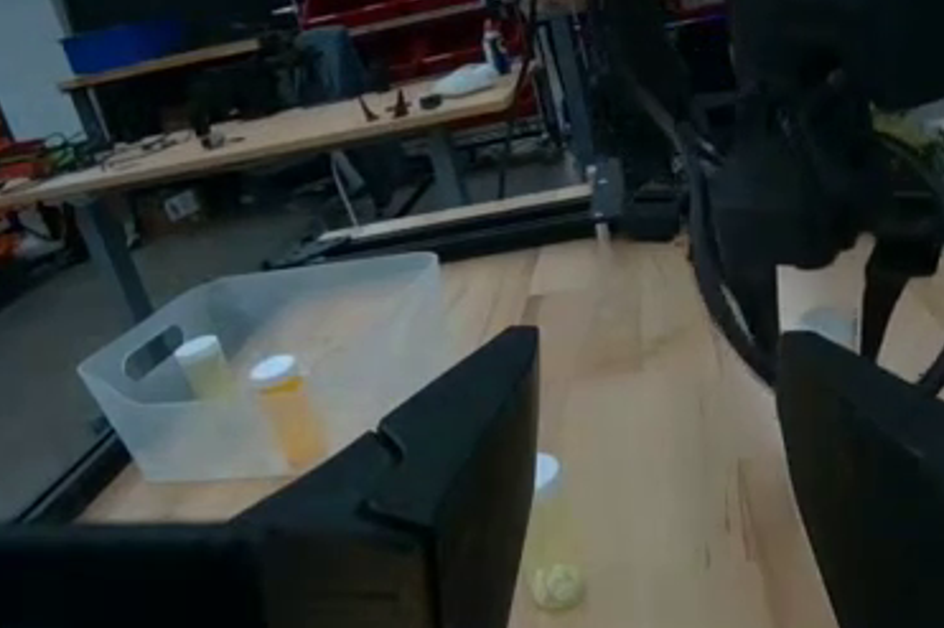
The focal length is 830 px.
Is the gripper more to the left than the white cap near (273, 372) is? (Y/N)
N
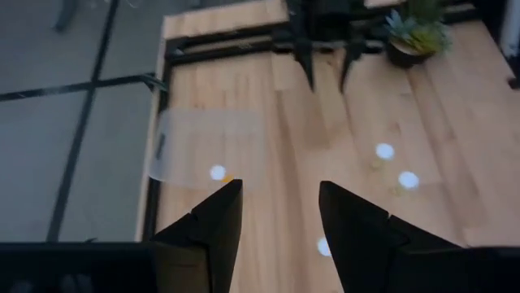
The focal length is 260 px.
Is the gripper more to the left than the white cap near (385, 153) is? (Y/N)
Y
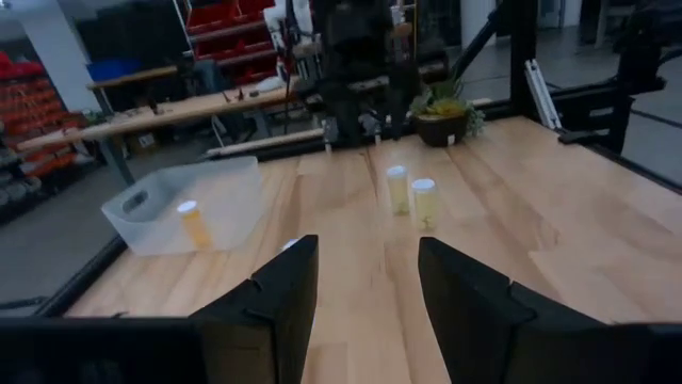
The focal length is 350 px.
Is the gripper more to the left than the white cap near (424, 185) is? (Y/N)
Y
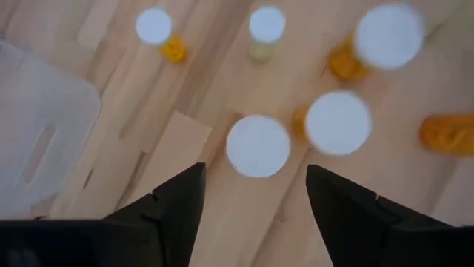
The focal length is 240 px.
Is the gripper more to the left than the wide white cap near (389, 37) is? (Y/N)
Y
